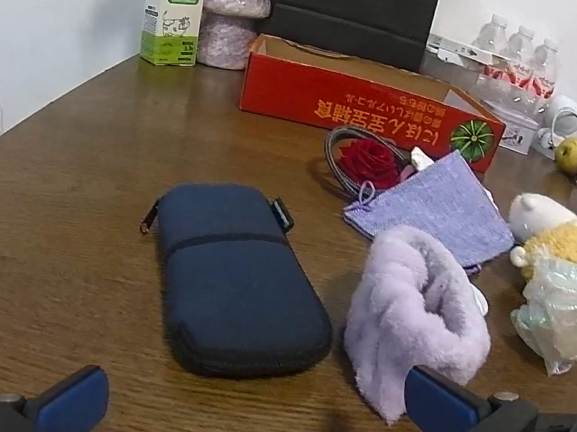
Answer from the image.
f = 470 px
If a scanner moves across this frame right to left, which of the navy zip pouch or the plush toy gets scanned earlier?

The plush toy

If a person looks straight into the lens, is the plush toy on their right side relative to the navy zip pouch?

No

